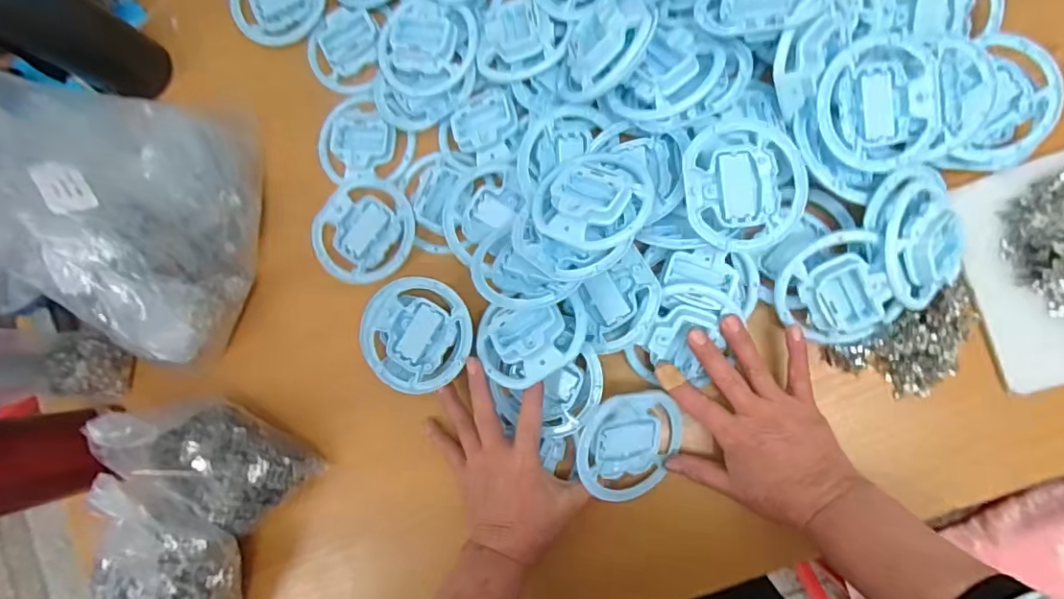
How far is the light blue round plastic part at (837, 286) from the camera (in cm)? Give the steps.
Edge pixels: (774, 306), (902, 306)
Real size ~ 10.8 cm
Size in the image = 902 - 774 = 128 px
Focal length ~ 540 px
Distance = focal length * real size / size in the image = 540 * 10.8 / 128 = 45.6 cm
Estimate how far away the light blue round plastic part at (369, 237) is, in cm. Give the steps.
Edge pixels: (363, 178), (363, 284)
Real size ~ 10.6 cm
Size in the image = 284 - 178 = 106 px
Distance = focal length * real size / size in the image = 540 * 10.6 / 106 = 54.0 cm
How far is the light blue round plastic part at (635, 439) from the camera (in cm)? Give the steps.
Edge pixels: (629, 393), (629, 501)
Real size ~ 9.5 cm
Size in the image = 501 - 393 = 108 px
Distance = focal length * real size / size in the image = 540 * 9.5 / 108 = 47.5 cm
